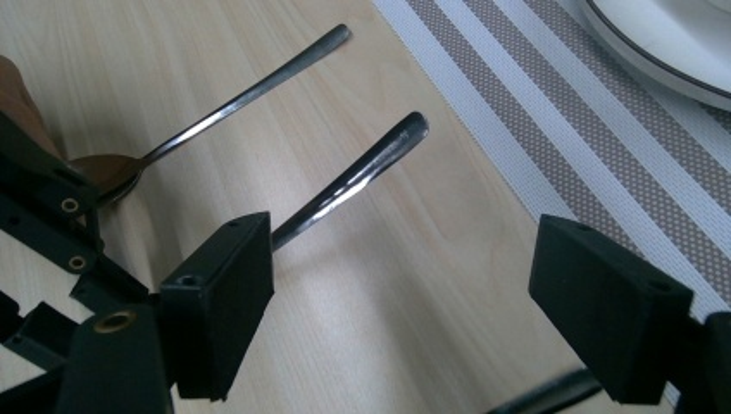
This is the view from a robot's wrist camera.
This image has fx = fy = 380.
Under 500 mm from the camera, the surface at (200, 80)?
yep

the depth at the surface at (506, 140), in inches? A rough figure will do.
7 in

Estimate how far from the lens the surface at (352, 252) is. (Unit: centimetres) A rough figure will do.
17 cm

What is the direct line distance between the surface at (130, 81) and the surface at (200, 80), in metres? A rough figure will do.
0.05 m

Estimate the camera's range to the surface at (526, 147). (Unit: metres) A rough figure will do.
0.16 m

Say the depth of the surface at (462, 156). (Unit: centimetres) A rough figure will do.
17 cm

